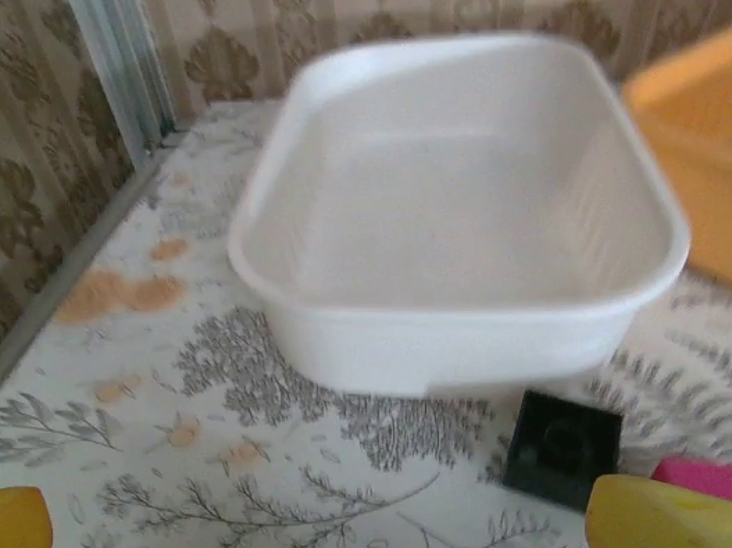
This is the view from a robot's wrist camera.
Operator: Which way must the white tray @ x=457, y=219 move to reach the pink block @ x=716, y=480, left or right?
Robot: Right.
Operator: Does forward motion of 4 inches put the gripper's fingertips on the near side of the point level with the white tray @ x=457, y=219?
Robot: Yes.
Operator: As seen in the frame, should the white tray @ x=457, y=219 be carried up or down to reach the pink block @ x=716, y=480?
Robot: Down.
